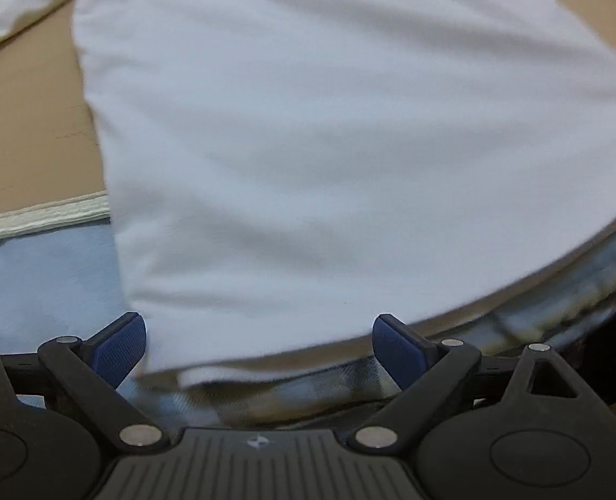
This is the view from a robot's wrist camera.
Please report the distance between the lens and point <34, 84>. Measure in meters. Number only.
0.213
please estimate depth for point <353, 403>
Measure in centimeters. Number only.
16.2
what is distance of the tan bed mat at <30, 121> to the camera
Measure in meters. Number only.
0.203
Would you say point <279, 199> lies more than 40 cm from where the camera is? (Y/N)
N
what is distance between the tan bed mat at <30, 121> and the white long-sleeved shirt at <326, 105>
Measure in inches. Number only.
7.4
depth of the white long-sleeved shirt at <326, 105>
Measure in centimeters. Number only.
21.1
